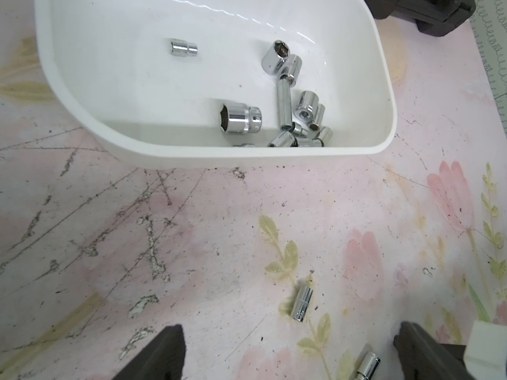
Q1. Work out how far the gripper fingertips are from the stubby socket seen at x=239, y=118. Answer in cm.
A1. 16.4

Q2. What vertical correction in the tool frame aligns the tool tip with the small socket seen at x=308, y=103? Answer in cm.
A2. 4.2 up

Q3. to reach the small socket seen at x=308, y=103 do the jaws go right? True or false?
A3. true

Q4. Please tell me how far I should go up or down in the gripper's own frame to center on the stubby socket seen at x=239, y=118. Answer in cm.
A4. 4.0 up

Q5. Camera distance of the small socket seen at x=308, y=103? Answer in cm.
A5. 25.7

